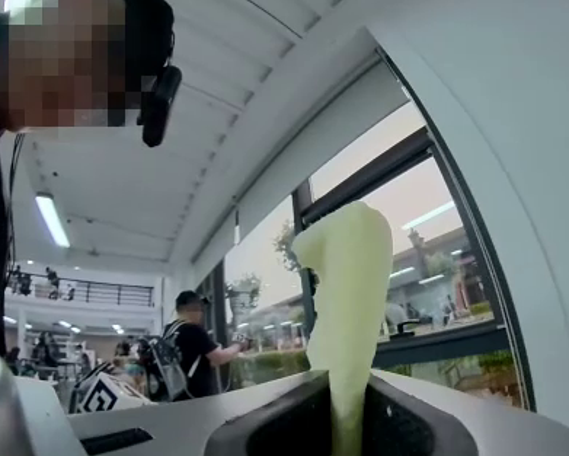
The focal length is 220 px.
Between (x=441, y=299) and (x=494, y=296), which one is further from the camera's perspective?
(x=441, y=299)

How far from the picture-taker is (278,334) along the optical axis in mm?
1446

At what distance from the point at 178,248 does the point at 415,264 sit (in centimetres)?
319.5

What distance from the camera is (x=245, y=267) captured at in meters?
1.936

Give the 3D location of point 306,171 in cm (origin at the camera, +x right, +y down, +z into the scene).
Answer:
(12.5, -35.1, 135.5)

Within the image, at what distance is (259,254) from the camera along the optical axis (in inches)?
69.07

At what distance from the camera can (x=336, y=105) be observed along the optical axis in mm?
1249

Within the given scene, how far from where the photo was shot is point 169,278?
11.318 ft

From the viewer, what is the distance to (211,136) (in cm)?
190.7

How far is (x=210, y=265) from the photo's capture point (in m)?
2.598

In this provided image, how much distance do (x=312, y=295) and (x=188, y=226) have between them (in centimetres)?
212.0

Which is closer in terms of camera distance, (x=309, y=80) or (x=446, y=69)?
(x=446, y=69)

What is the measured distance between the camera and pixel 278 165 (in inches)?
64.93

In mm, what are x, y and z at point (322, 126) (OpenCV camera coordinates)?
(209, -637, 1320)

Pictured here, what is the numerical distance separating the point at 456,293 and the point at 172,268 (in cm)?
379.5

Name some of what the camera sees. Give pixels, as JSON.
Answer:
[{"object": "cloth", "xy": [344, 331]}]

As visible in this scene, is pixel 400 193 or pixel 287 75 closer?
pixel 400 193

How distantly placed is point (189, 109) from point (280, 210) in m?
1.085
